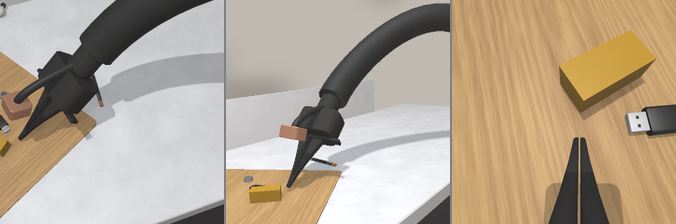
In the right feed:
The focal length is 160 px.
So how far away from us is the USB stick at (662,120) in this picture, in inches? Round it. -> About 3 in.
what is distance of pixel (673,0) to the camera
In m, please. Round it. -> About 0.13 m.
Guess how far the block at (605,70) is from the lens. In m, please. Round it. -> About 0.09 m.
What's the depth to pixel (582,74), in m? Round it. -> About 0.08 m.
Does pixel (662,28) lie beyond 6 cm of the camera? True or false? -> True.
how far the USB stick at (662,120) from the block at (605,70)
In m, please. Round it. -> About 0.05 m.
